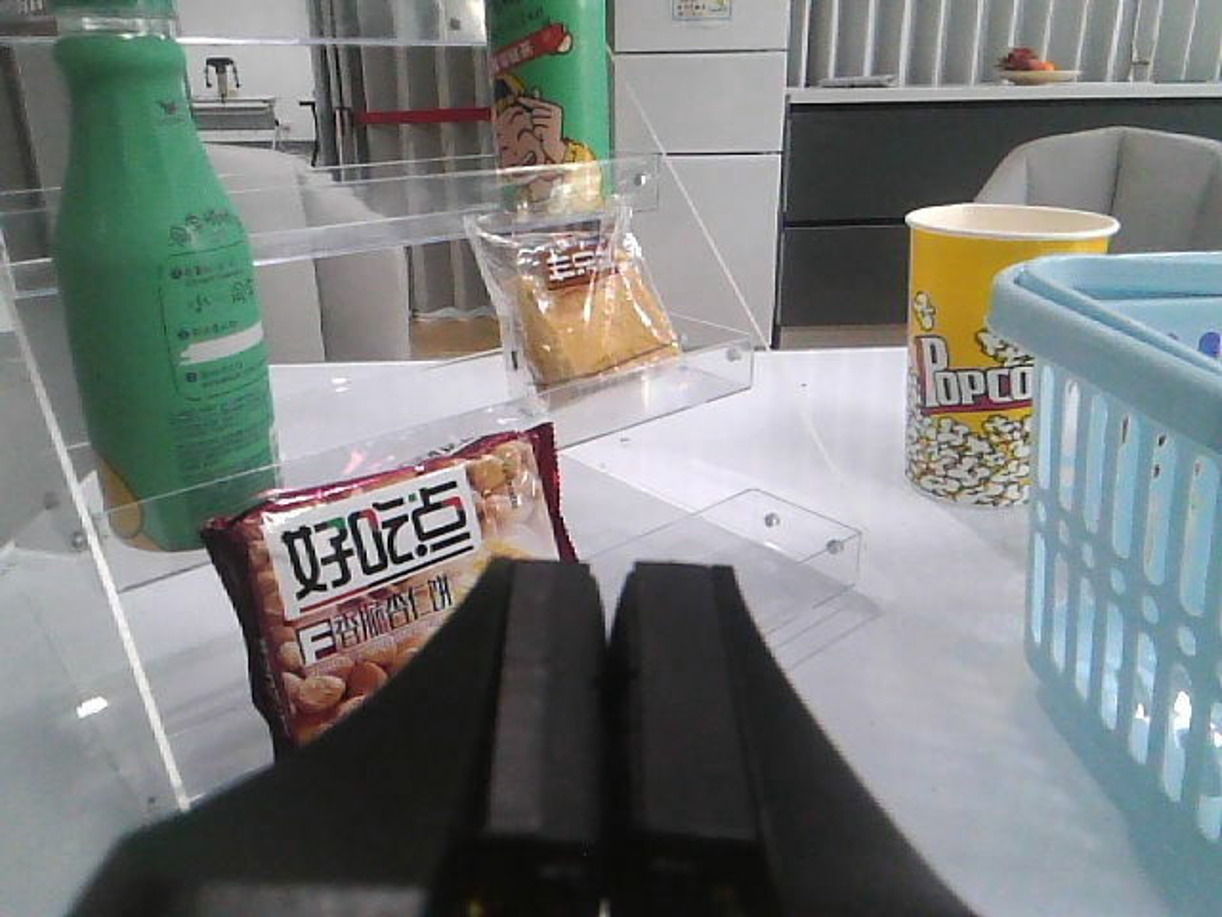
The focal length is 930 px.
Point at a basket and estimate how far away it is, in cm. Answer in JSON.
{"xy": [1117, 329], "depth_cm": 30.7}
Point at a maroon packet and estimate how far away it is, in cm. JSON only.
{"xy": [340, 574], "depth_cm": 33.4}
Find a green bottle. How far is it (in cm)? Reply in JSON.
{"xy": [149, 247], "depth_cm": 31.9}
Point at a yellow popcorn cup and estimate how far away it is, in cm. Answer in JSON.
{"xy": [969, 381], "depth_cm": 57.7}
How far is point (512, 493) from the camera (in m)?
0.381
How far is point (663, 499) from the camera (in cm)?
63.0
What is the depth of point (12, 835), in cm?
35.7
